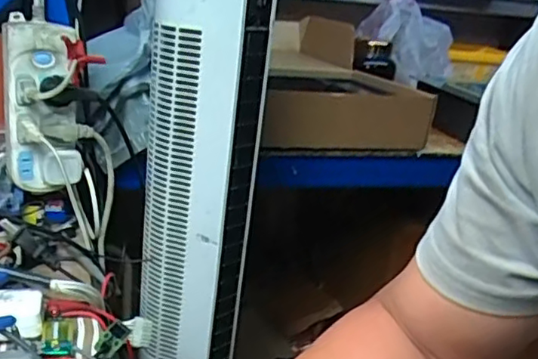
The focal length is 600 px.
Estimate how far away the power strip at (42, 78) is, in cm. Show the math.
Edges: (39, 19), (46, 193)
Actual size ≈ 19.0 cm
Size in pixels = √((46 − 39)² + (193 − 19)²) = 174 px
Distance from the camera = focal length × actual size / size in pixels = 600 × 19.0 / 174 = 65.5 cm
